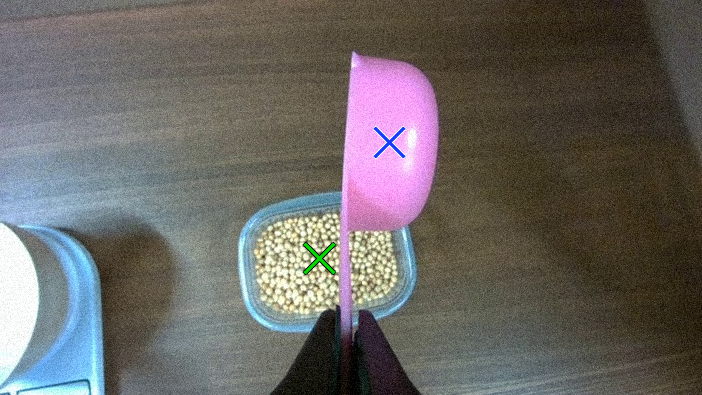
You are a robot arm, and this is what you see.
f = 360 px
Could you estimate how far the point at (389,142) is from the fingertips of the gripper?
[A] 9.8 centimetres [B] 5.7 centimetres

B

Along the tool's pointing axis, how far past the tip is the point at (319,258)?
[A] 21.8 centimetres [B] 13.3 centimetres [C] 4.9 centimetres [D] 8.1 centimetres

A

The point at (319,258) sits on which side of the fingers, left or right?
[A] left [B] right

A

